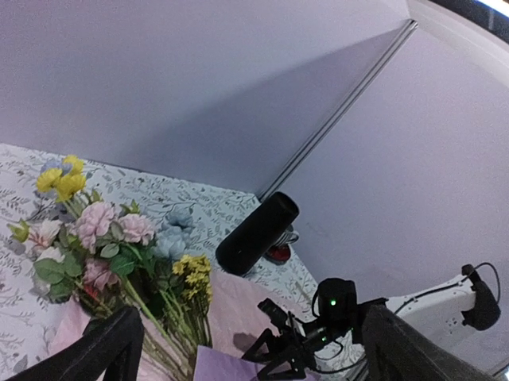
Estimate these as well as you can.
The forward distance from the fingertips along the gripper's pointing direction to the flowers is 21.2 cm.
With respect to the fingers, the flowers are located on the left.
